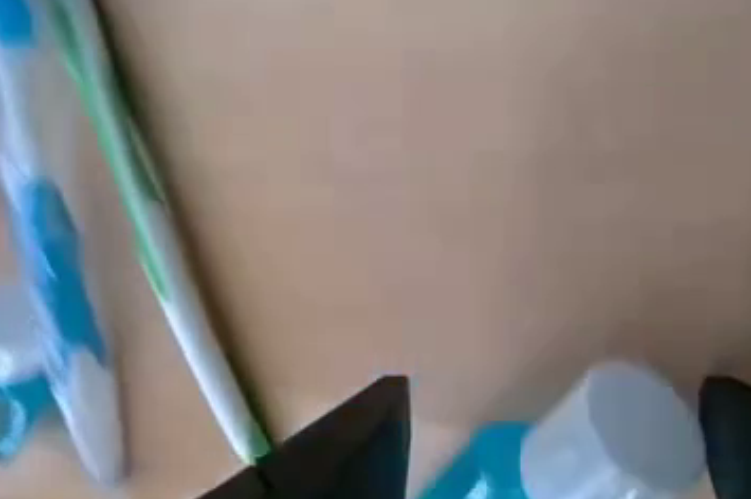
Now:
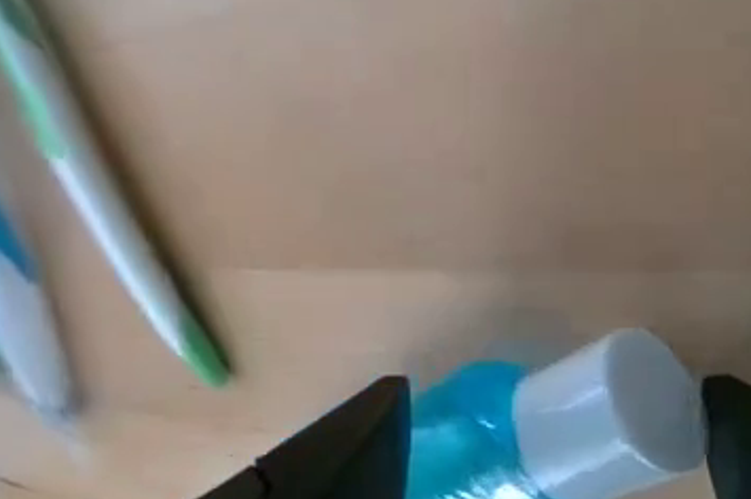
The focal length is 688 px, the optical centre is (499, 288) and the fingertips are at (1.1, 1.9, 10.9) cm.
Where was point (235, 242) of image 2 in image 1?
[304, 364]
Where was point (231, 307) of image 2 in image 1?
[292, 420]
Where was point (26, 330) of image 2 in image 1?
[94, 414]
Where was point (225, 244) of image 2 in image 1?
[294, 367]
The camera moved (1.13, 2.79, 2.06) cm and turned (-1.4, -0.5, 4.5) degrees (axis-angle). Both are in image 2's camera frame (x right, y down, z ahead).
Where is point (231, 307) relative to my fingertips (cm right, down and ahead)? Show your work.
Match in image 1: (292, 420)
Lens distortion: small
With the camera's turn undone = (292, 420) rotated by (1.4, 0.5, -4.5) degrees = (310, 418)
Parallax in y = 418 − 307 = 111 px
Pixels from centre = 418 − 288 = 130 px
Depth = (focal length × move down − pixels from centre × move ahead) ÷ parallax = (688 × 2.79 − 130 × 2.06) ÷ 111 = (1919.52 − 267.8) ÷ 111 = 1651.72 ÷ 111 = 14.9 cm
Right of the camera = (x − centre x) × depth ÷ focal length = (231 − 499) × 14.9 ÷ 688 = -5.8 cm
Down from the camera = (y − centre y) × depth ÷ focal length = (307 − 288) × 14.9 ÷ 688 = 0.4 cm
Offset = (right, down, depth) − fingertips = (-5.8, 0.4, 14.9) − (1.1, 1.9, 10.9) = (-6.9, -1.5, 4.0) cm
Between the fingers? no
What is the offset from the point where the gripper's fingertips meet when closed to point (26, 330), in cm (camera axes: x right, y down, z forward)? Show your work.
Match in image 1: (94, 414)
Lens distortion: small
With the camera's turn undone = (94, 414) rotated by (1.4, 0.5, -4.5) degrees = (114, 427)
Parallax in y = 427 − 330 = 97 px
Pixels from centre = 427 − 288 = 139 px
Depth = (focal length × move down − pixels from centre × move ahead) ÷ parallax = (688 × 2.79 − 139 × 2.06) ÷ 97 = (1919.52 − 286.34) ÷ 97 = 1633.18 ÷ 97 = 16.8 cm
Right of the camera ≈ -11.7 cm
Down from the camera ≈ 1.0 cm
Offset = (right, down, depth) − fingertips = (-11.7, 1.0, 16.8) − (1.1, 1.9, 10.9) = (-12.8, -0.9, 5.9) cm
Between the fingers? no
